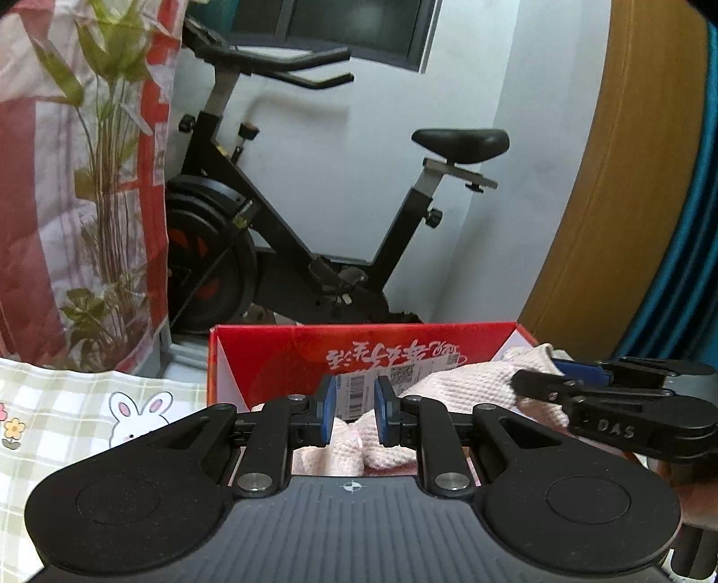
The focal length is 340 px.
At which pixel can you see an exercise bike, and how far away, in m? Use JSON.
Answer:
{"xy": [271, 223], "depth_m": 0.859}

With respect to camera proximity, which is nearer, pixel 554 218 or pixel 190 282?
pixel 554 218

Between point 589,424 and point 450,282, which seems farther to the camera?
point 450,282

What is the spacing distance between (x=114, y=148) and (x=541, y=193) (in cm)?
95.5

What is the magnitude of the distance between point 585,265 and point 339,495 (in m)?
0.689

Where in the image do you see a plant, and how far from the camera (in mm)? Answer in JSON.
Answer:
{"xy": [102, 157], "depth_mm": 429}

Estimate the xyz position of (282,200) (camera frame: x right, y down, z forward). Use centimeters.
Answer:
(-24.1, -35.4, 108.6)

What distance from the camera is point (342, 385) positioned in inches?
11.82

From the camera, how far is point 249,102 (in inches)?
36.22

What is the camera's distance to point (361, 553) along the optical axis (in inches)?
1.67

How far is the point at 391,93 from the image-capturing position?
36.19 inches

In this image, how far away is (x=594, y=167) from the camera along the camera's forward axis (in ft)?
1.537

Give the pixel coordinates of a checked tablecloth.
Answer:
[58, 403]

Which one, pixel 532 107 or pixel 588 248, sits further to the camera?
pixel 532 107

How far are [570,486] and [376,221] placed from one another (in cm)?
113.4

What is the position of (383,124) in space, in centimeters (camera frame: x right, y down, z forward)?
(9.7, -58.0, 97.3)

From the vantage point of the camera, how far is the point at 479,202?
103.3 centimetres

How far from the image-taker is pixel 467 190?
1.081 meters

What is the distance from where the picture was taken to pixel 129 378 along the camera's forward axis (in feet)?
1.039

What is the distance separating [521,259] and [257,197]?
0.707 metres

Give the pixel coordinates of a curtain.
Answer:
(54, 179)
